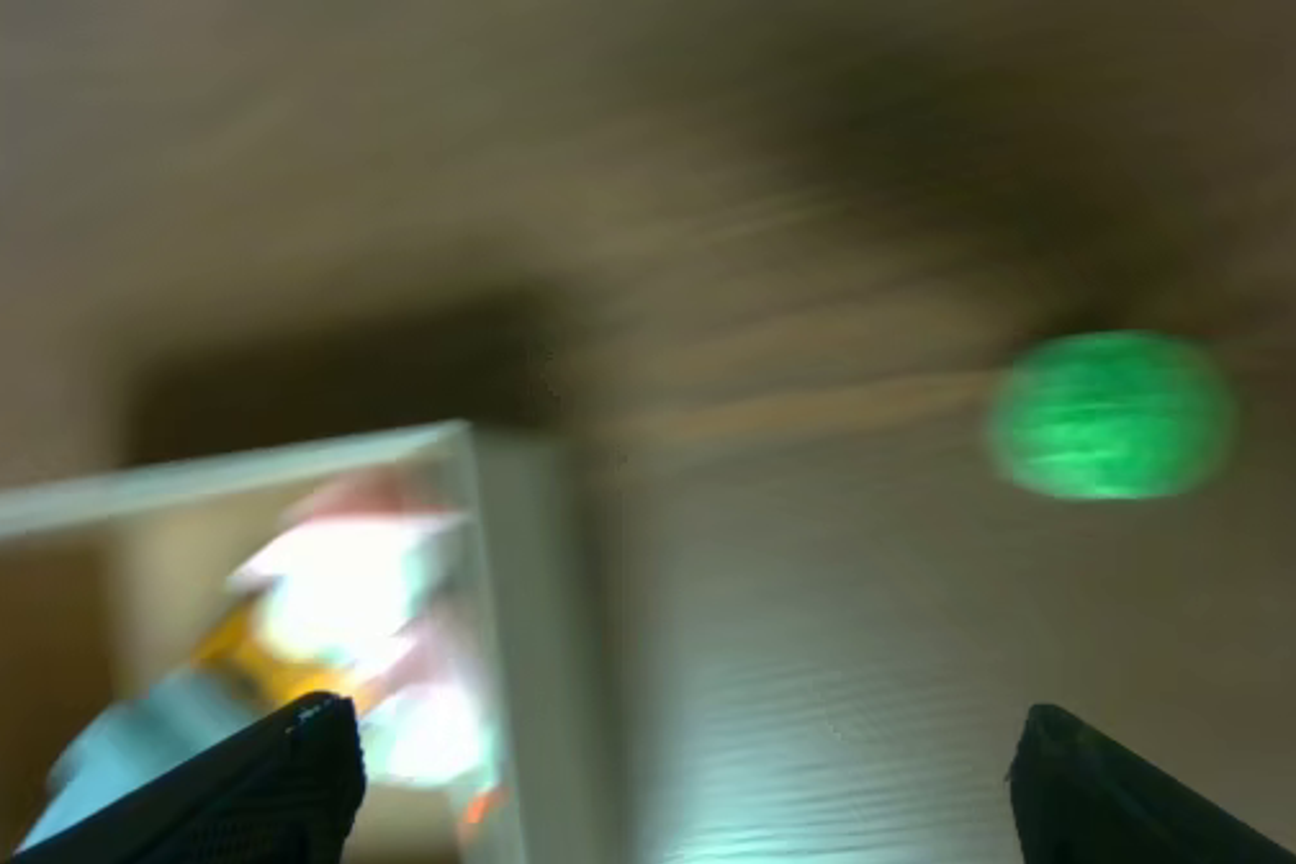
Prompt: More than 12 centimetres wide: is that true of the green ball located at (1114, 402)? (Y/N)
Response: N.

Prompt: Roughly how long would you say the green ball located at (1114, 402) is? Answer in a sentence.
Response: My estimate is 7.5 centimetres.

